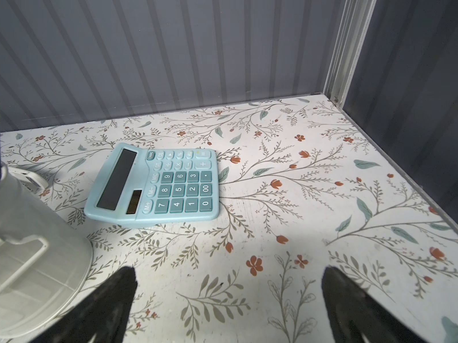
**Question:** Not the length, the width: how wide is the pale blue calculator, in centimeters? A rough figure will do.
**Answer:** 15 cm

**Question:** What's the camera depth reading for the white cup, in centimeters? A rough figure will do.
**Answer:** 13 cm

**Question:** Give the depth of the pale blue calculator relative to the camera. (Unit: centimeters) A rough figure will do.
**Answer:** 25 cm

